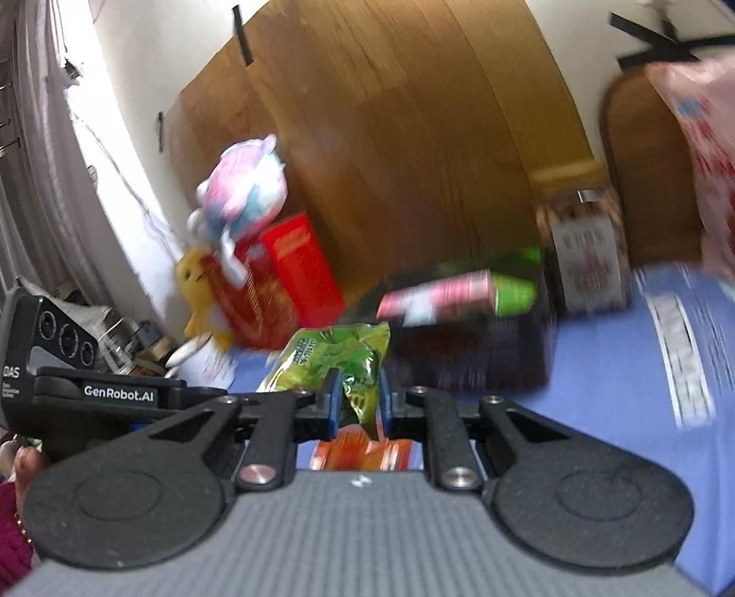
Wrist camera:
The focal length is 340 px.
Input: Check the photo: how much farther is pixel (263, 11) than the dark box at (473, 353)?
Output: 10.9 centimeters
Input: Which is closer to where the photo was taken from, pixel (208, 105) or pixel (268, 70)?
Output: pixel (268, 70)
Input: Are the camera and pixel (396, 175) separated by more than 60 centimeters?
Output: no
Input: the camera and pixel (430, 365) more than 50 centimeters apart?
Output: no
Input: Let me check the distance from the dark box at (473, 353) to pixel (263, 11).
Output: 55.1 centimeters
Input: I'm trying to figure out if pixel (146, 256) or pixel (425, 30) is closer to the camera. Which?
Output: pixel (425, 30)
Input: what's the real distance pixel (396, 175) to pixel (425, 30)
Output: 20.3 centimeters
